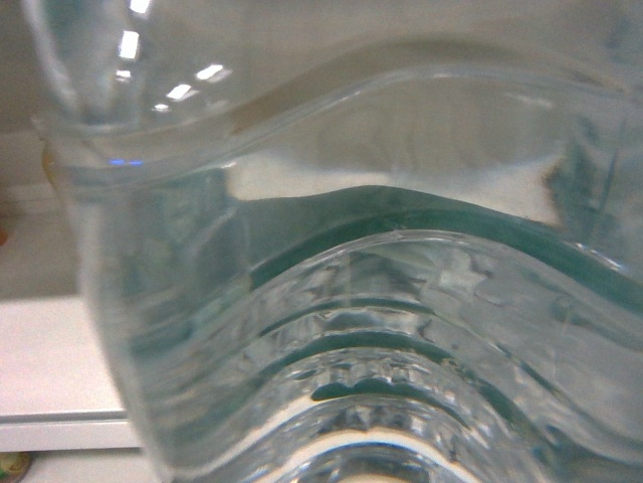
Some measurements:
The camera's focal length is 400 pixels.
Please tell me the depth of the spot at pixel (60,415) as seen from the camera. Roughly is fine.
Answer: 34 cm
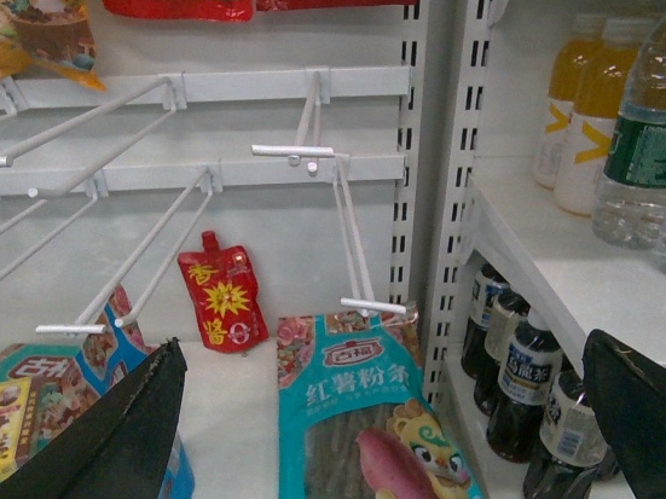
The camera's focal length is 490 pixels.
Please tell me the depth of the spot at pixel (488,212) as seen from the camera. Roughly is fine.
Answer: 53 cm
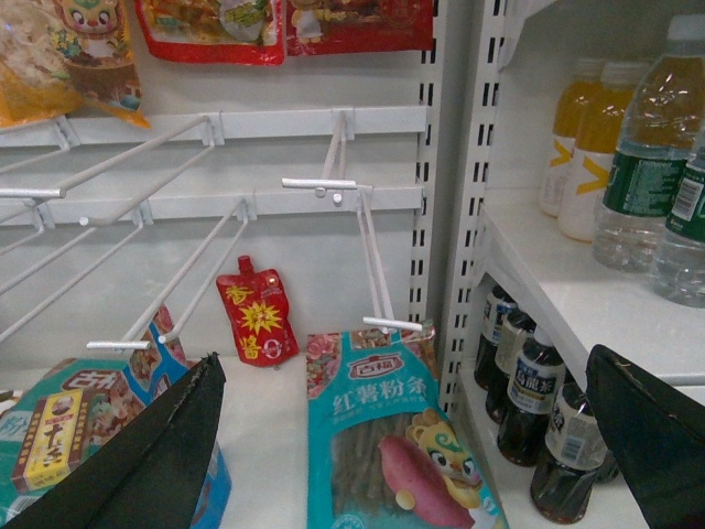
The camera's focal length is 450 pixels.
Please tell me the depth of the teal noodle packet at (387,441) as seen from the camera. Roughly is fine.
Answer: 50 cm
